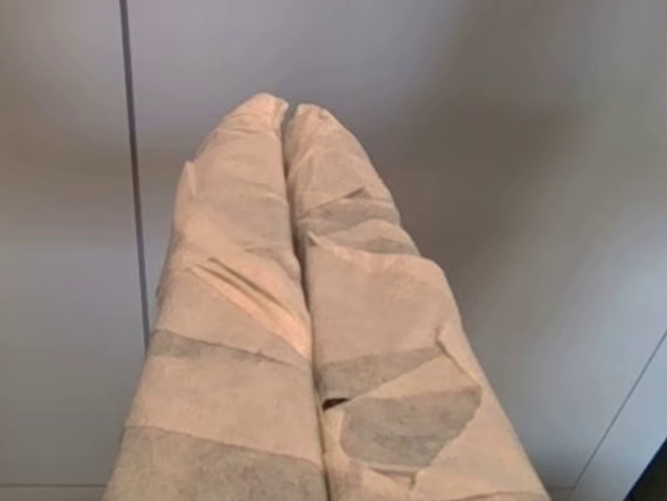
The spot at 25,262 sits 70 cm from the camera.
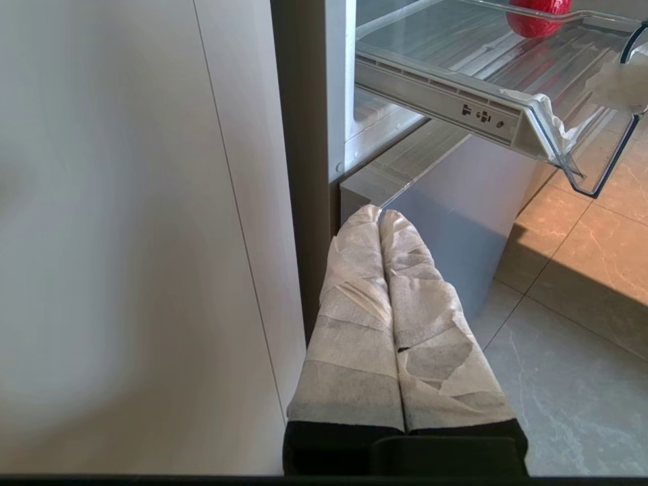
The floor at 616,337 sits 120 cm from the camera.
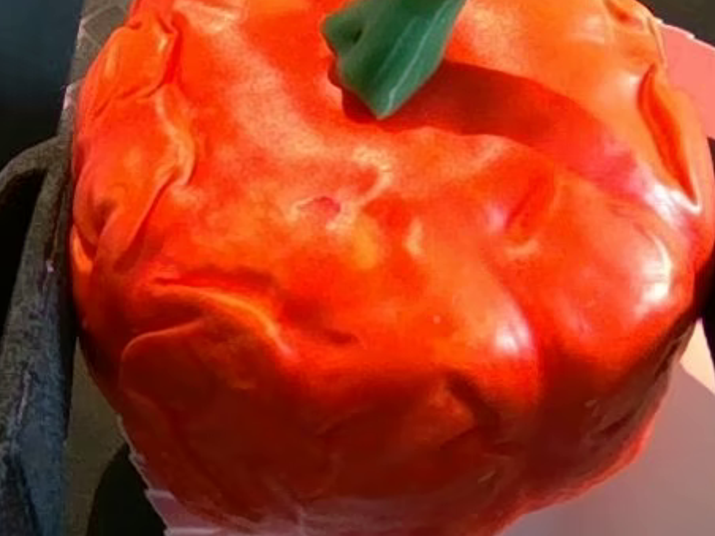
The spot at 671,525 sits 14 cm from the camera.
